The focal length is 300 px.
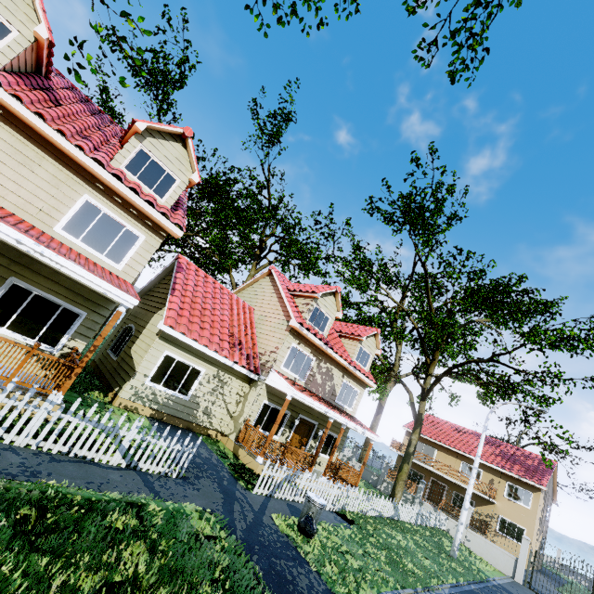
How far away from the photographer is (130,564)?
4191mm

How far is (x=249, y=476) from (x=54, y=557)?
7.80m

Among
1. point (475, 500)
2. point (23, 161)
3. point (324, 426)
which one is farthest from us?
point (475, 500)

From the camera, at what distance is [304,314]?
1537cm

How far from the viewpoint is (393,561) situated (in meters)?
10.2

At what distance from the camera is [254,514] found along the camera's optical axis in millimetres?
8125

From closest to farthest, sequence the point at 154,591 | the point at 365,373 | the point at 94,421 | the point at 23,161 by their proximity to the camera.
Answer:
the point at 154,591 < the point at 94,421 < the point at 23,161 < the point at 365,373

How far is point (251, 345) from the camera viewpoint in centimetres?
1528

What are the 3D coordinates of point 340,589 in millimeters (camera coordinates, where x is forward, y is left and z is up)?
(6801, -988, -6705)

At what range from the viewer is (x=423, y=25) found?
599 centimetres

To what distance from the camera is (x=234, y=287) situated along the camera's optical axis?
31328mm

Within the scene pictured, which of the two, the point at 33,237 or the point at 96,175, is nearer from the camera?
the point at 33,237

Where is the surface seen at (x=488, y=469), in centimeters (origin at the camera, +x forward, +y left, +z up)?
(2972, -1918, -1723)

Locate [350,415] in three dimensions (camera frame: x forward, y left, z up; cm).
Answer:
(1777, -319, -708)

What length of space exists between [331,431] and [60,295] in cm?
1480

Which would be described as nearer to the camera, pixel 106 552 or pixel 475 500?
pixel 106 552

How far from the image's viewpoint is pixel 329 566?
24.2 feet

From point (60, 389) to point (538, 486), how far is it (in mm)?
36488

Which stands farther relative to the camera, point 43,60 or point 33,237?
point 43,60

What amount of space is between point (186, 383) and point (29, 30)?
11819mm

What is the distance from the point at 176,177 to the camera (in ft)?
34.7

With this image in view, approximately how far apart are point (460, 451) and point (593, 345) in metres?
22.3

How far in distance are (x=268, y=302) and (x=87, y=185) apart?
401 inches
